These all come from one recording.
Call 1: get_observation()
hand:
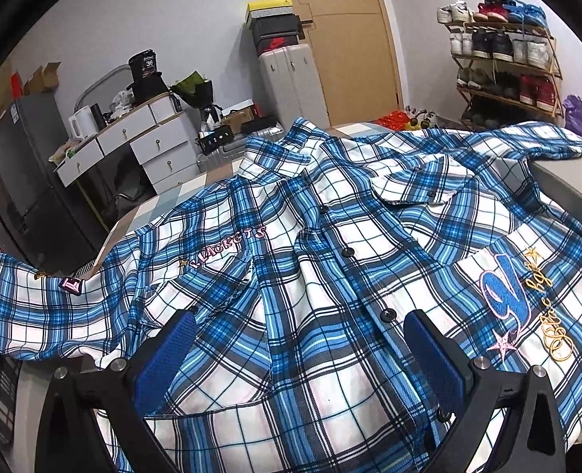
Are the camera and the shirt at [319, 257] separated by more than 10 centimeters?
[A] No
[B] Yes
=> [B] Yes
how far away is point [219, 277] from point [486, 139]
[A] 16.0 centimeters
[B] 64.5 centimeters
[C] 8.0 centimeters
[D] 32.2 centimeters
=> [D] 32.2 centimeters
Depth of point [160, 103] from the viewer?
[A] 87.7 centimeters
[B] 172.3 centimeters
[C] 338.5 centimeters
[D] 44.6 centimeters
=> [A] 87.7 centimeters
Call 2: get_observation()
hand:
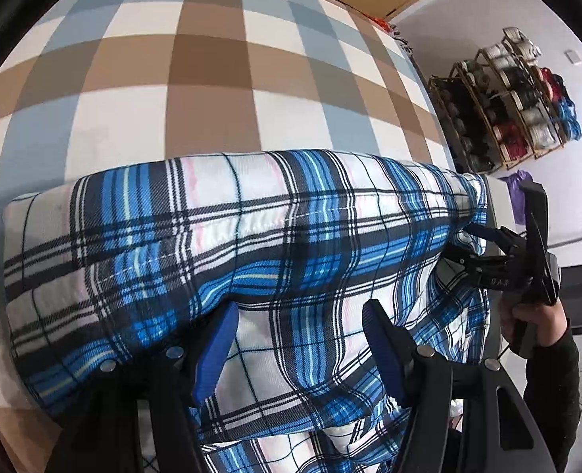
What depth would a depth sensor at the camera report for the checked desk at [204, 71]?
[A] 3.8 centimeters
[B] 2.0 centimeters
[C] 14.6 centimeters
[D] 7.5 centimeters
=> [C] 14.6 centimeters
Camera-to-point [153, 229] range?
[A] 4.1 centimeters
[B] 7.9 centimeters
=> [B] 7.9 centimeters
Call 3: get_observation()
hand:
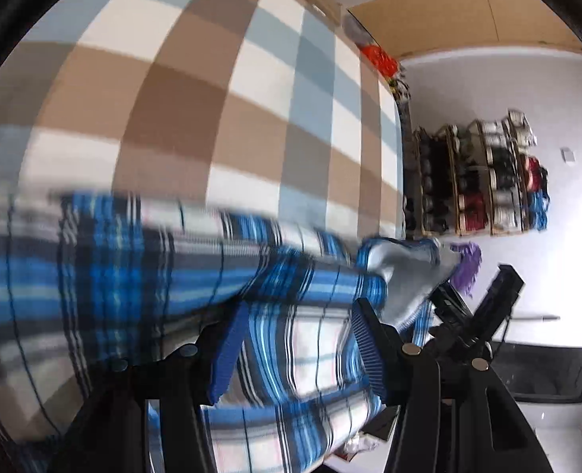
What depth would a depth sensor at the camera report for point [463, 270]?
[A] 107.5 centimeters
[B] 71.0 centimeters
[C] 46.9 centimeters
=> [A] 107.5 centimeters
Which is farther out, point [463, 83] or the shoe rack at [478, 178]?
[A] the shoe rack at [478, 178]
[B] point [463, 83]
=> [B] point [463, 83]
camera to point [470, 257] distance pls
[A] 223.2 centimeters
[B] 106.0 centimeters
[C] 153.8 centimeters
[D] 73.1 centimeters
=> [B] 106.0 centimeters
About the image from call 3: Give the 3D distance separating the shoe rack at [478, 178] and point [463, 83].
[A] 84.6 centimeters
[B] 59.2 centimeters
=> [A] 84.6 centimeters
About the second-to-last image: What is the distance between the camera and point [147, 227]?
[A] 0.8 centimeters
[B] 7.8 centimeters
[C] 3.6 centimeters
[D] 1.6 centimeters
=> [B] 7.8 centimeters
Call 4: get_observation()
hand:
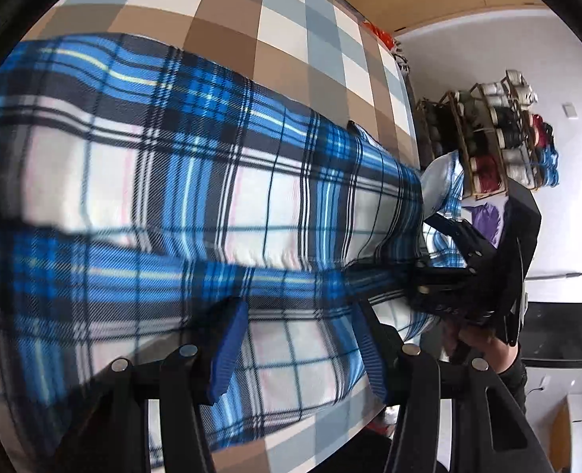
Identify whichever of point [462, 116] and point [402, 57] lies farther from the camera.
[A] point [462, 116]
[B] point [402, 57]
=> [B] point [402, 57]
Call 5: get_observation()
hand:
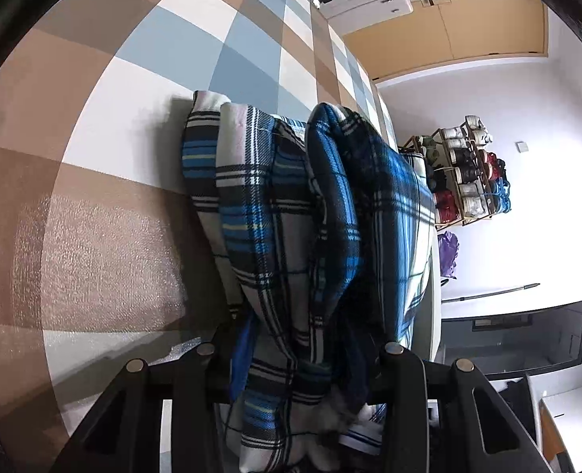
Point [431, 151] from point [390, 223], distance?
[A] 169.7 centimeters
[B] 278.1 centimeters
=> [A] 169.7 centimeters
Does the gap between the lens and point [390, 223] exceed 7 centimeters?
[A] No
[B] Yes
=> [B] Yes
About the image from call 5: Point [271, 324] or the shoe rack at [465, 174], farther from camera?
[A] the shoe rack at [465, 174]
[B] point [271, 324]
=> [A] the shoe rack at [465, 174]
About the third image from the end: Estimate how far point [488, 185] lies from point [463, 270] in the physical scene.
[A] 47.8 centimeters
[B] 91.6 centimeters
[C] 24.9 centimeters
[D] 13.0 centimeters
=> [A] 47.8 centimeters
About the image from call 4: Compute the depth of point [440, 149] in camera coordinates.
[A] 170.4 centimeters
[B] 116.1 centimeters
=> [B] 116.1 centimeters
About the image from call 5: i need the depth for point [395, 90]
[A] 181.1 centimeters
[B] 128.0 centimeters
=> [A] 181.1 centimeters
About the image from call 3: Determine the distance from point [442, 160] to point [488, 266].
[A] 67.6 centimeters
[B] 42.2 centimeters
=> [A] 67.6 centimeters
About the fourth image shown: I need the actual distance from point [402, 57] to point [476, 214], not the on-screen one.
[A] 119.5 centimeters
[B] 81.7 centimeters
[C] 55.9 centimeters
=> [A] 119.5 centimeters
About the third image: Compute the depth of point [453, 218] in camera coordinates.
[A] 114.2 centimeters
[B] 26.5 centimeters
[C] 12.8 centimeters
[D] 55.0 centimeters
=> [A] 114.2 centimeters
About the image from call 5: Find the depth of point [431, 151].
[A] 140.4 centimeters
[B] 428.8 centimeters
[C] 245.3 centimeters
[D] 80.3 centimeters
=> [A] 140.4 centimeters
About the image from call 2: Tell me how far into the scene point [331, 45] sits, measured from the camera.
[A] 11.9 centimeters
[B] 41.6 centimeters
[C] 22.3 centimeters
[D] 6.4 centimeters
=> [C] 22.3 centimeters
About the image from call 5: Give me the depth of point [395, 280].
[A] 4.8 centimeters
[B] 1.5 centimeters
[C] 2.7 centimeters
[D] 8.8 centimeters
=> [D] 8.8 centimeters
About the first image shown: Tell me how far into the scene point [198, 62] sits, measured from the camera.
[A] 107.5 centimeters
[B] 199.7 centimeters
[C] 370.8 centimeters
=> [A] 107.5 centimeters
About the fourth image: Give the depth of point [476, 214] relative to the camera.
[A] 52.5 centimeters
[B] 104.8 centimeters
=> [B] 104.8 centimeters
